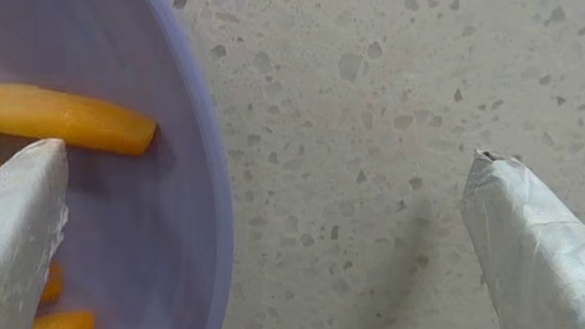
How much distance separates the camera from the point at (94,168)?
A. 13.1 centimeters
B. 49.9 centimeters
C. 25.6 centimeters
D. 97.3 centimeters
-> A
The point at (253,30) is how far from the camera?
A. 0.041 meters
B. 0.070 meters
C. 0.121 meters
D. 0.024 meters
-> C
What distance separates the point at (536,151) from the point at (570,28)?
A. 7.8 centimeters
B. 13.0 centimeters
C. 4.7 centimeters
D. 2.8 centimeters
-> D
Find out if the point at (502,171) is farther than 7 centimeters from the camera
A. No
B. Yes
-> B
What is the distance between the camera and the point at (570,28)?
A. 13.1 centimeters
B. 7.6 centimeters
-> A
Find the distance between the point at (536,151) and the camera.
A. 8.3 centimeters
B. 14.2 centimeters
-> B
